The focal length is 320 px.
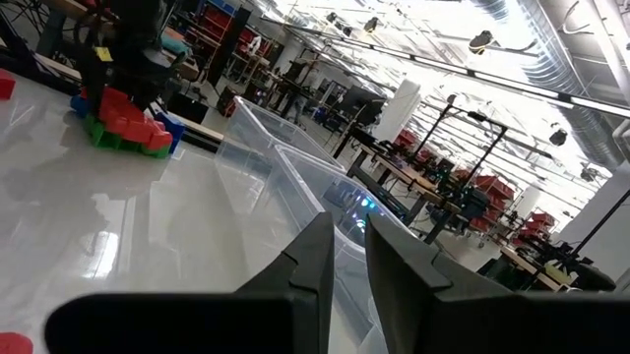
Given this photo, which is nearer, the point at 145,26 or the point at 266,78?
the point at 145,26

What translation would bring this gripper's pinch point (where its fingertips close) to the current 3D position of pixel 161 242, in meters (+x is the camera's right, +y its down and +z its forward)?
(-0.194, 0.061, 0.278)

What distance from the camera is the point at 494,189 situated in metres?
4.30

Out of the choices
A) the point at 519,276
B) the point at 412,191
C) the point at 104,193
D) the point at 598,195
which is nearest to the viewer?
the point at 104,193

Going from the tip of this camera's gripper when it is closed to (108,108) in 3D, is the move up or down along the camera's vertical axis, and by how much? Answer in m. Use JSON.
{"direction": "up", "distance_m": 0.122}

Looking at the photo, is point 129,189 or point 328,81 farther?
point 328,81

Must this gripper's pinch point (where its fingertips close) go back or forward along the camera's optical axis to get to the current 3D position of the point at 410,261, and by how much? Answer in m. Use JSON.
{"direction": "back", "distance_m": 0.039}

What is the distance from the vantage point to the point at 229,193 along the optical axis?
0.60 m

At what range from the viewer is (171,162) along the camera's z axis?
1.957 ft

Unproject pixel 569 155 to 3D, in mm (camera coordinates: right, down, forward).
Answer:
(3903, -326, 4832)

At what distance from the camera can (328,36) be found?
18.977 ft

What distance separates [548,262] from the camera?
260.3 centimetres

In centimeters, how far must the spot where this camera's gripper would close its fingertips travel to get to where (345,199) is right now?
45.2

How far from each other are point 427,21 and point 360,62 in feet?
4.24

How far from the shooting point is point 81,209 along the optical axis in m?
0.36

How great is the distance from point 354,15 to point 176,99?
457.7 centimetres

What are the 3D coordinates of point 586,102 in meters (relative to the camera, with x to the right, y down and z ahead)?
(3.351, -0.915, 3.894)

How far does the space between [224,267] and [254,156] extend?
19.0 centimetres

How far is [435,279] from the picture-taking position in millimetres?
62

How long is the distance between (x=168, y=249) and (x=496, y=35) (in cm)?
489.7

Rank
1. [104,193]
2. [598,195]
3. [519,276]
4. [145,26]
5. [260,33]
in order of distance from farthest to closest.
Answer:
1. [260,33]
2. [598,195]
3. [519,276]
4. [145,26]
5. [104,193]

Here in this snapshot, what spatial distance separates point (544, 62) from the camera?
3891mm

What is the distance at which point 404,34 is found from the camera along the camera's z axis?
549.9 cm

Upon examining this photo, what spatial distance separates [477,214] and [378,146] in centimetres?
135.4

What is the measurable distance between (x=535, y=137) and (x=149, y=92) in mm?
5827

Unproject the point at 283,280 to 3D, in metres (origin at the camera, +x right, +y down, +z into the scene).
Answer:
(-0.006, 0.020, 0.062)
